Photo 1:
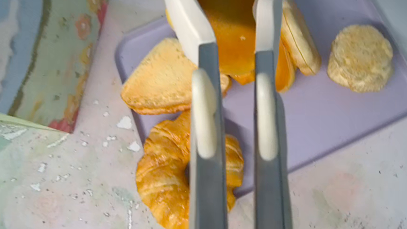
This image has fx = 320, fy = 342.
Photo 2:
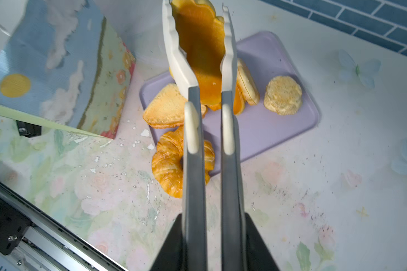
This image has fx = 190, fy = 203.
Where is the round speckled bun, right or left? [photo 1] Right.
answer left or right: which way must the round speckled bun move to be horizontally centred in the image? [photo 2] Left.
